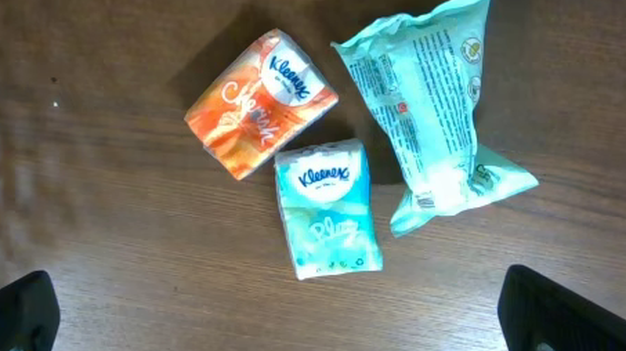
Is the gap between the fingertips and the teal Kleenex pack at (322,173) smaller than 38 cm?
Answer:
yes
Robot, how far forward along the tool axis is the orange Kleenex pack at (270,94) from your fingertips? Reply in plain English.
Answer:
16.5 cm or so.
Sideways move to line up with the orange Kleenex pack at (270,94), please. Reply in plain English.
Answer:
0.7 cm to the left, more or less.
